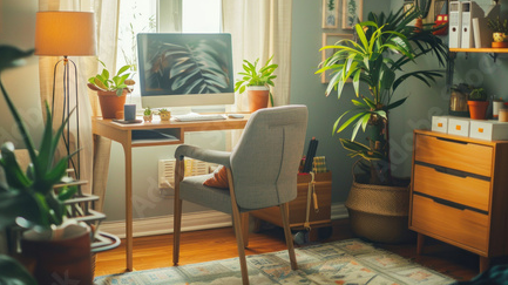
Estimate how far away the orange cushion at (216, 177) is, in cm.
296.1
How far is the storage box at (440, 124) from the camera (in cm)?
334.4
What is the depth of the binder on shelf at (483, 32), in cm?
323.4
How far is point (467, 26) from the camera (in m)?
3.277
